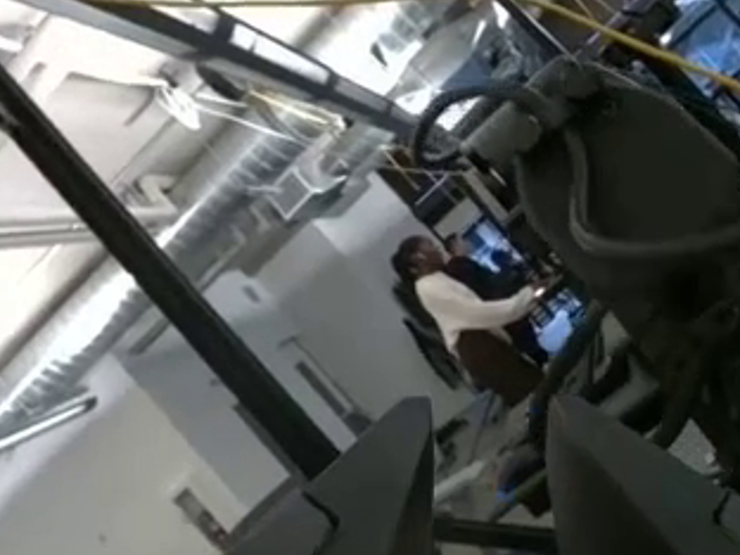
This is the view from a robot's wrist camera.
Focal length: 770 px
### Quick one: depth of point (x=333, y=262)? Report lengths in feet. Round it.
18

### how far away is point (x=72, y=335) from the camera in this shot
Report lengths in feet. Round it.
17

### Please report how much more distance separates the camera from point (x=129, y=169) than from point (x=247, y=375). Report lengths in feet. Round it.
13

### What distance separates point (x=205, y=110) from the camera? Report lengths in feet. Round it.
15

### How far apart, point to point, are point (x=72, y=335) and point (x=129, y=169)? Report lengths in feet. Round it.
4

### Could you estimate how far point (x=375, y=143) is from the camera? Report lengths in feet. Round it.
18

